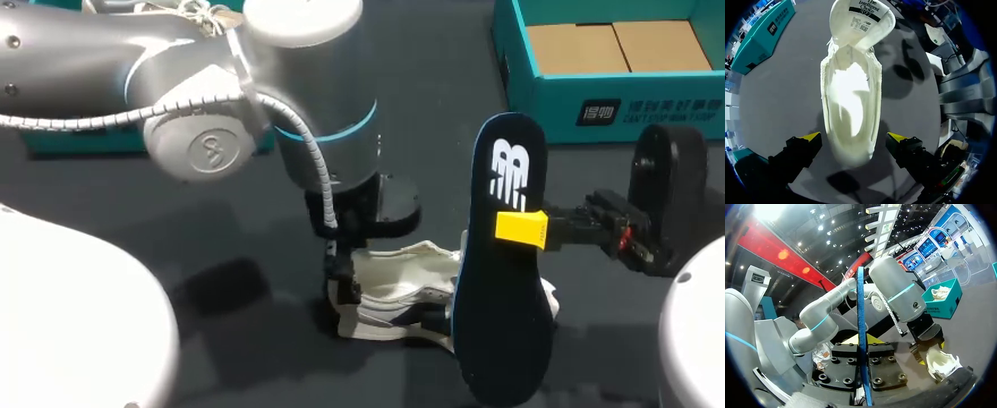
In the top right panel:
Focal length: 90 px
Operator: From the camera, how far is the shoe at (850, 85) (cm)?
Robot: 19.8
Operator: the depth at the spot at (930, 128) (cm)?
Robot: 21.6
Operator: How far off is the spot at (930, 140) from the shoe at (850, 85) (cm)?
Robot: 31.6
